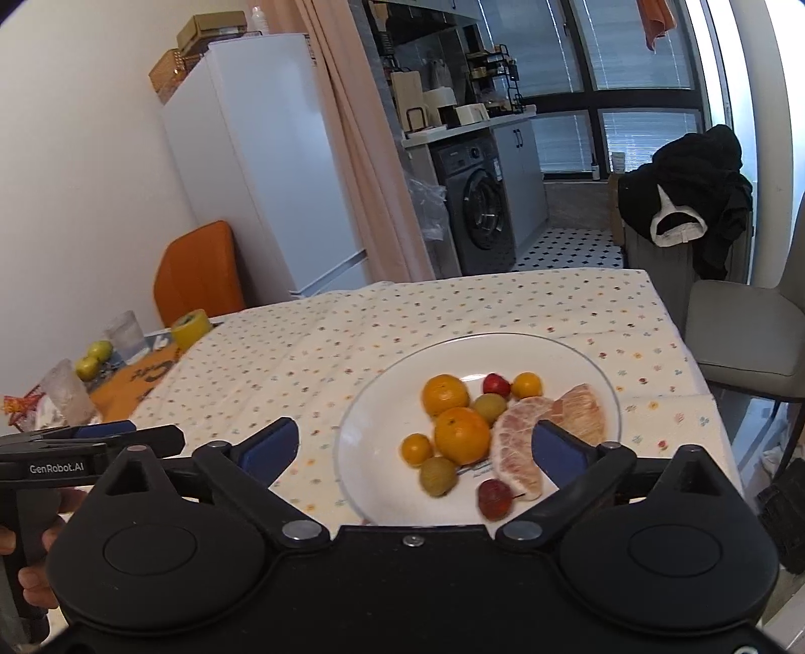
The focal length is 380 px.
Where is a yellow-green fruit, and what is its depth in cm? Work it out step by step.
Pixel: (437, 473)
Endpoints: (419, 479), (456, 474)
Size in pixels = sqrt((456 - 419)^2 + (479 - 474)^2) = 37 px
Actual size: about 2.5 cm
Distance from the camera = focal length * actual size / size in pixels = 380 * 2.5 / 37 = 25.7 cm
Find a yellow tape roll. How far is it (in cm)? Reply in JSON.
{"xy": [194, 325], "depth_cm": 59.6}
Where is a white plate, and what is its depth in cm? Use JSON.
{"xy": [381, 487], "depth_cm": 25.3}
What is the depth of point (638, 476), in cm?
7.4
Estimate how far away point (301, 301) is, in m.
0.642
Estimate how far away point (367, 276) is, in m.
1.351
